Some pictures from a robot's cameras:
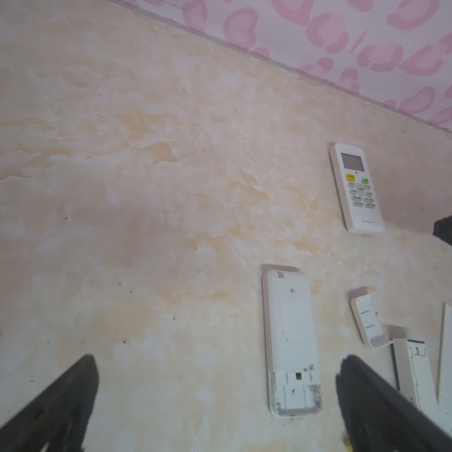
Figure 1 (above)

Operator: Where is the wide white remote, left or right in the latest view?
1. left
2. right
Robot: 2. right
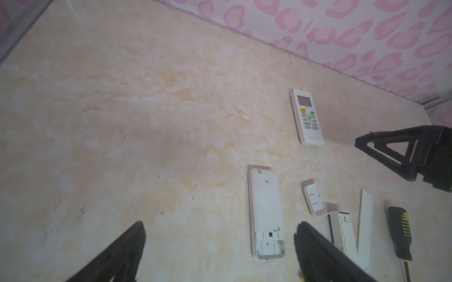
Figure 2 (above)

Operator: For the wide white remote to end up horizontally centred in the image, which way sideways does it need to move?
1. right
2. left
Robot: 2. left
